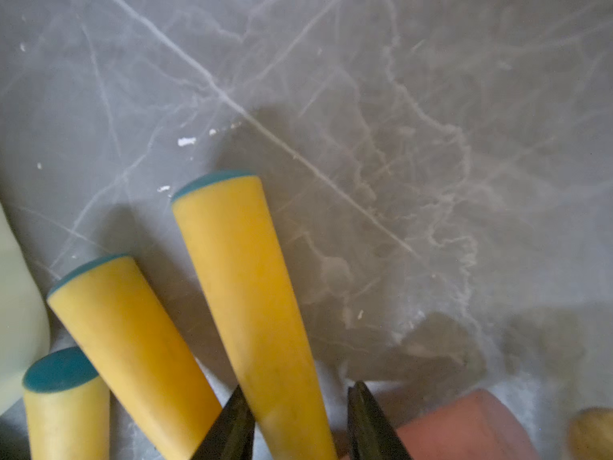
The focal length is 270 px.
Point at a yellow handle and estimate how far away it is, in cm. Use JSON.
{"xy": [220, 206], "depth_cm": 6.9}
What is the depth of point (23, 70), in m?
0.088
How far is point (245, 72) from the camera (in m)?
0.082
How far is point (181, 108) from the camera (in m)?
0.086
